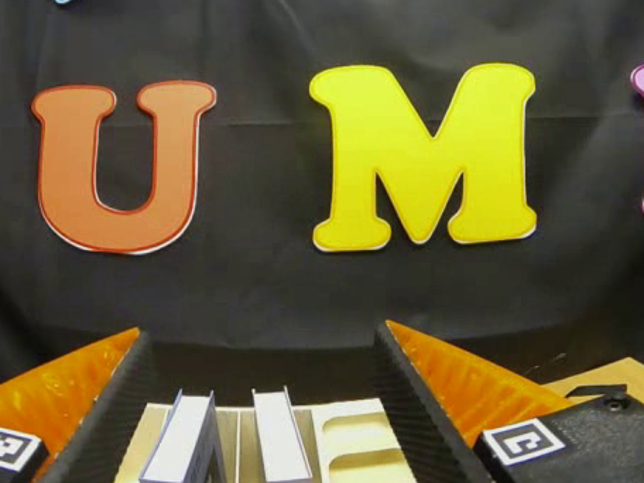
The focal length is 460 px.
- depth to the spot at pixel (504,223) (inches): 24.0
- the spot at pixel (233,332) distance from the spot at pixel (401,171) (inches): 13.6
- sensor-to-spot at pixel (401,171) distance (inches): 22.7
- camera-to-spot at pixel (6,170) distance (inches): 21.3
